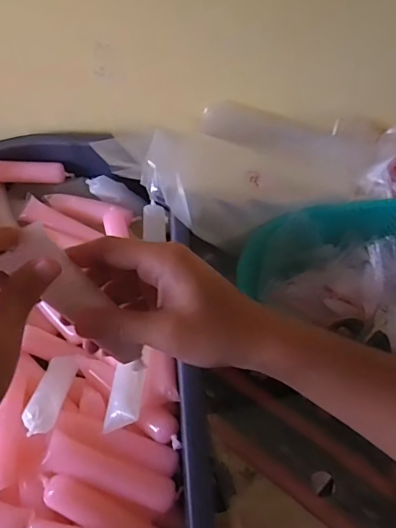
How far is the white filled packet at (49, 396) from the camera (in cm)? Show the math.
Endpoints: (70, 356), (30, 436)
Actual size ≈ 8.1 cm
Size in the image = √((70 − 30)² + (436 − 356)²) = 89 px
Focal length ≈ 450 px
Depth = focal length × actual size ÷ size in the image = 450 × 8.1 ÷ 89 = 41.0 cm
